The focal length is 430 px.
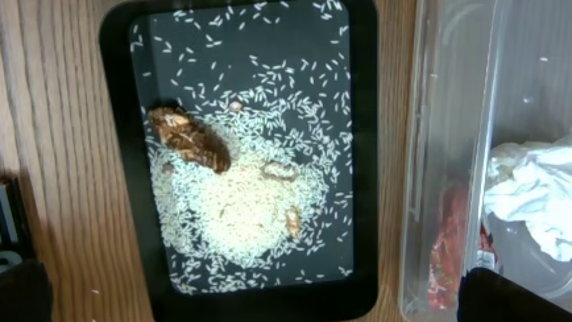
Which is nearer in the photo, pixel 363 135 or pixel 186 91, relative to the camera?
pixel 186 91

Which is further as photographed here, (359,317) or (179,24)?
(359,317)

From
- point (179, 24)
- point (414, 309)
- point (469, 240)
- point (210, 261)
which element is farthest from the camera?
point (414, 309)

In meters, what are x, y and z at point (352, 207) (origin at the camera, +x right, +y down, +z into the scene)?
(0.057, 0.040, 0.379)

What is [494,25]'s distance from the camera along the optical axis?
235 mm

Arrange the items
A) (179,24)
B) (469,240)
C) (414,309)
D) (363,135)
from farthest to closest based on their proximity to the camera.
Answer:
1. (414,309)
2. (363,135)
3. (179,24)
4. (469,240)

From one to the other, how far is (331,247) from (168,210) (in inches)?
5.82

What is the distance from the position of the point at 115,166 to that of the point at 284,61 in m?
0.16

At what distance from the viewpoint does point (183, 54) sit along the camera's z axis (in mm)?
316

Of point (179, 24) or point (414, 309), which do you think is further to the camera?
point (414, 309)

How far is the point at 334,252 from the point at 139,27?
25.2 centimetres

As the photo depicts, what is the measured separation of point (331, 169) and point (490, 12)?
6.52 inches

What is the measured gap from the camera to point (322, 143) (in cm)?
35.4

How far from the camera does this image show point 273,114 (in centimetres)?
34.0

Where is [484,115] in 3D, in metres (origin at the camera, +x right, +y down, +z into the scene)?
(0.113, -0.026, 0.250)

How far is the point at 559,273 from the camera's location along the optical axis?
422 millimetres

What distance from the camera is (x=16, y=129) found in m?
0.33

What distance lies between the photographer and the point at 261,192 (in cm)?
36.2

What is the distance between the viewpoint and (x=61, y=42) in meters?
0.30

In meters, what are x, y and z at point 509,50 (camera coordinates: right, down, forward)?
(0.173, -0.086, 0.337)

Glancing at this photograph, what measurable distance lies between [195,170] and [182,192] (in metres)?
0.02

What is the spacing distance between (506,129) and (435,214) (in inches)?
3.54

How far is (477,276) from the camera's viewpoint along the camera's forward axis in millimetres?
94
